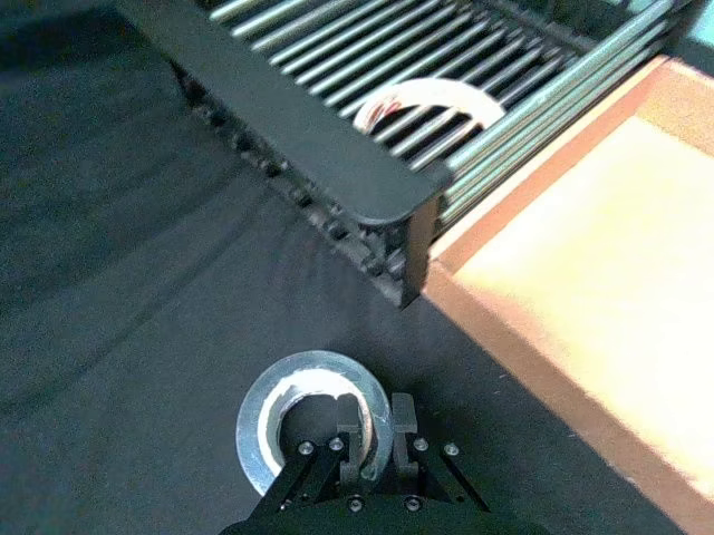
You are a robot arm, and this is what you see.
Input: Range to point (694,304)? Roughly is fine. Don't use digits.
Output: Two hundred nineteen millimetres.
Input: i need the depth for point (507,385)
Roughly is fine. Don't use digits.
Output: Two hundred seven millimetres.
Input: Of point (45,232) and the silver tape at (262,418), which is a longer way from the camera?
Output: Point (45,232).
